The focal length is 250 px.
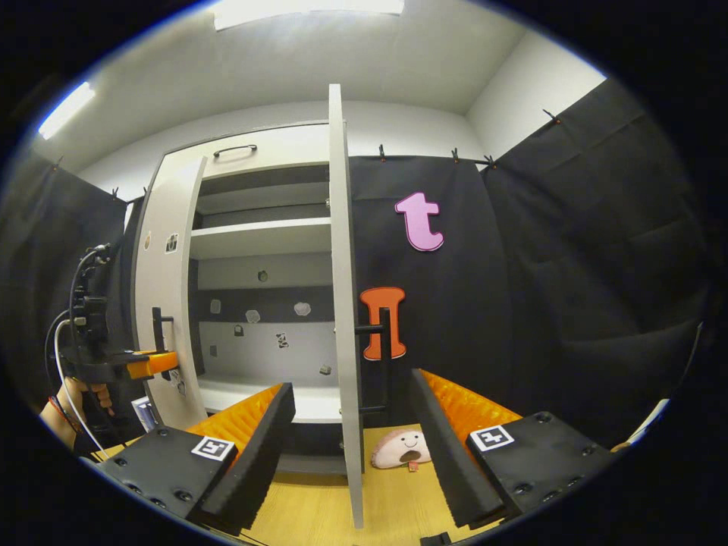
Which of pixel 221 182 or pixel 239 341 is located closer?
pixel 221 182

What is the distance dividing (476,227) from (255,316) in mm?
405

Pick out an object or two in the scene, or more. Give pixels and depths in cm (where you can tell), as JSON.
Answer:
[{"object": "soft toy", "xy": [405, 449], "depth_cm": 23.6}, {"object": "shoe cabinet", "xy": [259, 235], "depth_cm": 22.2}, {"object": "floor", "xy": [314, 509]}]

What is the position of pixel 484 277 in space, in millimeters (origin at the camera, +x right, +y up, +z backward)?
(212, -7, -390)

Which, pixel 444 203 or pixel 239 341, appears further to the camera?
pixel 444 203

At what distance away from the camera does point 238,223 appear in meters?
0.303

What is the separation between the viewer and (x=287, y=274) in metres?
0.323

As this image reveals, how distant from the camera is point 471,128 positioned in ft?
2.505

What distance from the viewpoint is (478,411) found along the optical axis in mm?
80

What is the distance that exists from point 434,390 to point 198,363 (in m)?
0.344

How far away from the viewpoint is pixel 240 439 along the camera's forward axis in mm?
63

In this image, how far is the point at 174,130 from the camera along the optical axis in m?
0.645

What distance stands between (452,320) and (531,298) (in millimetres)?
151

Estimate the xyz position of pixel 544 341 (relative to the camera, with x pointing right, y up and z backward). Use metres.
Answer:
(0.312, -0.128, -0.313)

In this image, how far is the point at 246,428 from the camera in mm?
72

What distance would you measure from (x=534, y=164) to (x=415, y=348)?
41.6cm

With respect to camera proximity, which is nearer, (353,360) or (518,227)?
(353,360)

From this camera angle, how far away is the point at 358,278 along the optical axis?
389 millimetres
